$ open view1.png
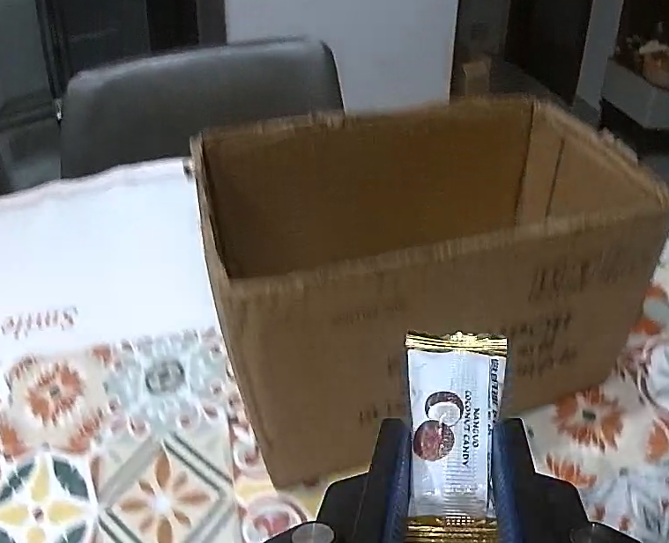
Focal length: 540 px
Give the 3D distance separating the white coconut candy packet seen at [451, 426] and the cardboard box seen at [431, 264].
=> 4.1 in
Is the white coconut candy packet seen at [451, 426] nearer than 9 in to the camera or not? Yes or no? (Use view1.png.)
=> Yes
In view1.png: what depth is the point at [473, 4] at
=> 125.3 in
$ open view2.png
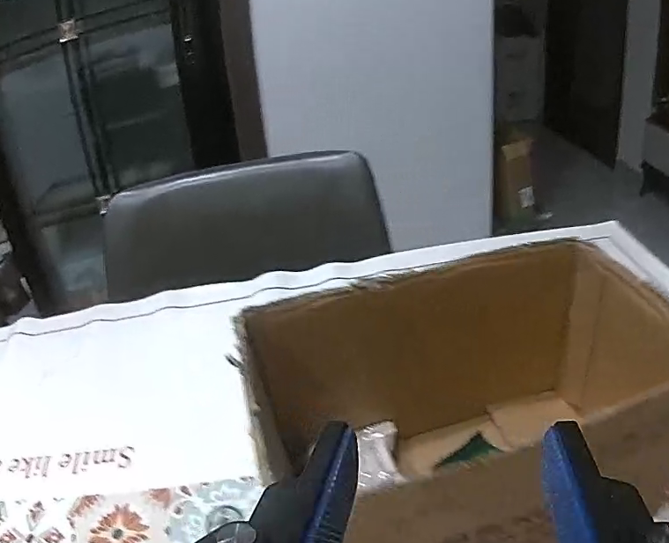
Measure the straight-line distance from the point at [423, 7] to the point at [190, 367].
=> 42.0 in
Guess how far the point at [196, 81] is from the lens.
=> 52.5 in
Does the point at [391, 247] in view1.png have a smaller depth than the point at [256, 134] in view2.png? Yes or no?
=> Yes
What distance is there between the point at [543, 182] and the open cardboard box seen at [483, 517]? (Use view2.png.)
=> 102.1 in
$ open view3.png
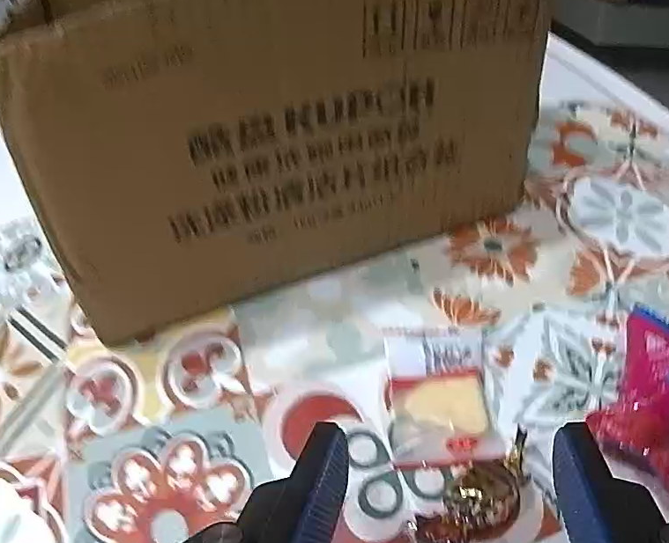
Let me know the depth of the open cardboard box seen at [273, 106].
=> 7.8 in
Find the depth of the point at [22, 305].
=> 11.0 in
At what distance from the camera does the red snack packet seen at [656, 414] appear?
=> 6.5 in
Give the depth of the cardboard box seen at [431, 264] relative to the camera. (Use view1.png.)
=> 8.4 in
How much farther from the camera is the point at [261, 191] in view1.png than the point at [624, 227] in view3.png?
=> 2.1 in
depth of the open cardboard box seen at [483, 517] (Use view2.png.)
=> 8.9 in
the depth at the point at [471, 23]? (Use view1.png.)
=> 128.7 in
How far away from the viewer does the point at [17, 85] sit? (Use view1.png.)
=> 52.0 in
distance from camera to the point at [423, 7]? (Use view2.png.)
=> 47.7 in
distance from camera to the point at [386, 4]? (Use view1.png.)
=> 49.7 in
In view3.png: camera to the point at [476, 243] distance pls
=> 11.1 in
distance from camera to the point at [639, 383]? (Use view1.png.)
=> 13.2 in
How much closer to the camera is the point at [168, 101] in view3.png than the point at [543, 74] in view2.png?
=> 121.9 in
